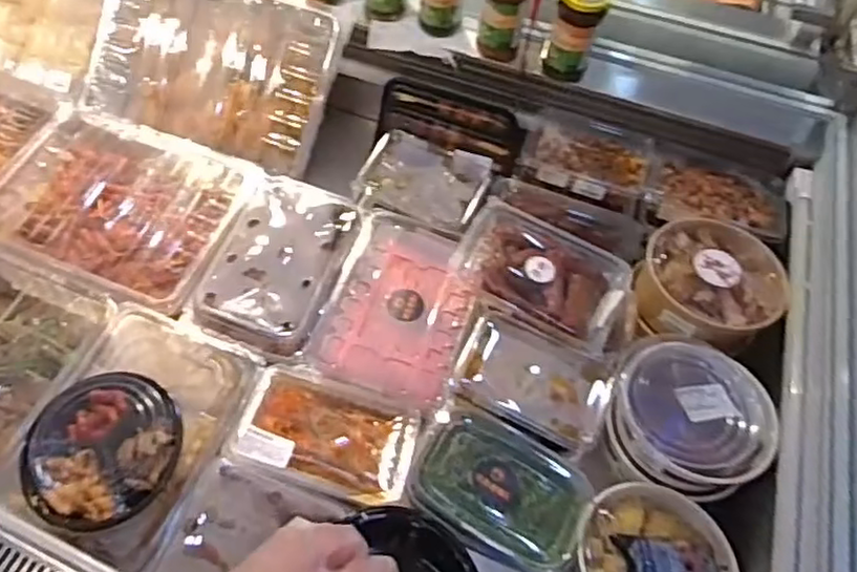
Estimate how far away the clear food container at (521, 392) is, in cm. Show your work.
Edge pixels: (459, 352), (603, 418)
Real size ~ 18.9 cm
Size in the image = sqrt((603 - 459)**2 + (418 - 352)**2) = 158 px
Focal length ~ 680 px
Depth = focal length * real size / size in the image = 680 * 18.9 / 158 = 81.3 cm
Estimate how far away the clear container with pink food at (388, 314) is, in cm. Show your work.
Edge pixels: (431, 232), (364, 391)
Real size ~ 22.4 cm
Size in the image = sqrt((431 - 364)**2 + (391 - 232)**2) = 173 px
Depth = focal length * real size / size in the image = 680 * 22.4 / 173 = 88.0 cm
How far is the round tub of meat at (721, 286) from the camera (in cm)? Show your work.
Edge pixels: (634, 287), (790, 287)
Real size ~ 19.6 cm
Size in the image = 790 - 634 = 156 px
Depth = focal length * real size / size in the image = 680 * 19.6 / 156 = 85.4 cm
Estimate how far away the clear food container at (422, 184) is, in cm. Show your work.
Edge pixels: (365, 161), (481, 202)
Real size ~ 18.1 cm
Size in the image = sqrt((481 - 365)**2 + (202 - 161)**2) = 123 px
Depth = focal length * real size / size in the image = 680 * 18.1 / 123 = 100.1 cm
